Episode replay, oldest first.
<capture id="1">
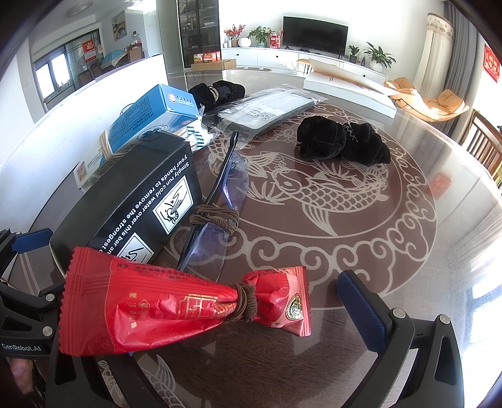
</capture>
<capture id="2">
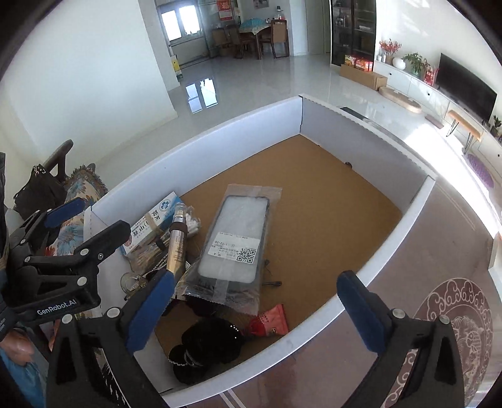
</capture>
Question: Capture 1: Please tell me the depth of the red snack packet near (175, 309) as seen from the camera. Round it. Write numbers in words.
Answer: six centimetres

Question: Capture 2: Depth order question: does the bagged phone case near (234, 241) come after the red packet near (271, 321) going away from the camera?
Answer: yes

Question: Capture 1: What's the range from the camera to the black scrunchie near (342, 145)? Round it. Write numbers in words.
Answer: sixteen centimetres

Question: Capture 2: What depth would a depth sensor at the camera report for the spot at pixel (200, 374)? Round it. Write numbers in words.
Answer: seventeen centimetres

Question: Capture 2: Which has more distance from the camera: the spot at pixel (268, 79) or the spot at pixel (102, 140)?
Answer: the spot at pixel (268, 79)

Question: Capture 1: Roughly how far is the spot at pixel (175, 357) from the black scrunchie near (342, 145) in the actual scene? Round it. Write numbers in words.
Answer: twenty-two centimetres

